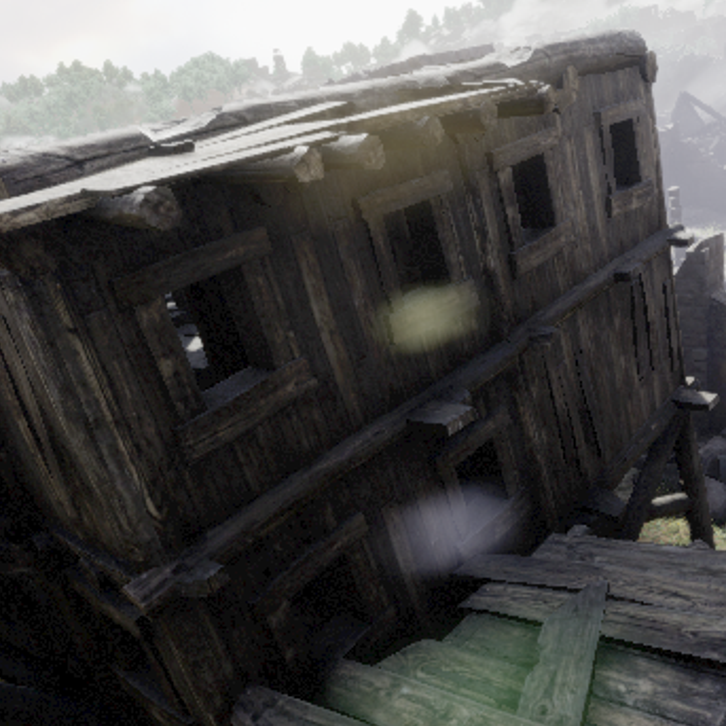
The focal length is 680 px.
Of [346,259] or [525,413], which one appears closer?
[346,259]

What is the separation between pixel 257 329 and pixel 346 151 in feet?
5.84

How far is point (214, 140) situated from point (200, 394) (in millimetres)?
1854

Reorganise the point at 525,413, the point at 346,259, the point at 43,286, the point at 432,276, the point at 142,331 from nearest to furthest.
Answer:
the point at 43,286, the point at 142,331, the point at 346,259, the point at 432,276, the point at 525,413

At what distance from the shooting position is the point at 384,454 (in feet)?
21.9

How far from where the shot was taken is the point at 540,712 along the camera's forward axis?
4.53 meters

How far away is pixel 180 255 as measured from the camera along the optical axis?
17.1ft

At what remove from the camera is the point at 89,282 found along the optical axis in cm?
488

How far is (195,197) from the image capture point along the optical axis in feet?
17.6

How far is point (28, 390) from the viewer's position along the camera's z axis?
5271mm

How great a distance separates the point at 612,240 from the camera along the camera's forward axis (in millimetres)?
9484

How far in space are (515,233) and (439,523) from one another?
137 inches

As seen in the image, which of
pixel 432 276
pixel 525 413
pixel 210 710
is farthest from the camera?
pixel 525 413

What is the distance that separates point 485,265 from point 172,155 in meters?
3.85

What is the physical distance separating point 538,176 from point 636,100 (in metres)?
2.48

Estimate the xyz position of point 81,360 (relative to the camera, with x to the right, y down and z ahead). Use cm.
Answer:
(-186, 0, 479)

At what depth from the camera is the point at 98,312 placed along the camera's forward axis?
491 cm

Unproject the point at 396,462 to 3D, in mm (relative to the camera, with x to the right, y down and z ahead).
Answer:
(360, 1016, 6809)

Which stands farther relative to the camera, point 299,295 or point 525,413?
point 525,413

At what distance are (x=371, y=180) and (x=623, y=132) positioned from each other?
5.12 metres

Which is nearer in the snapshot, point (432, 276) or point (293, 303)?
point (293, 303)

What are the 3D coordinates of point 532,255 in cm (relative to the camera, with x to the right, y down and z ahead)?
(206, -129, 808)

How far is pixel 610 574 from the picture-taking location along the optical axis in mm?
5950
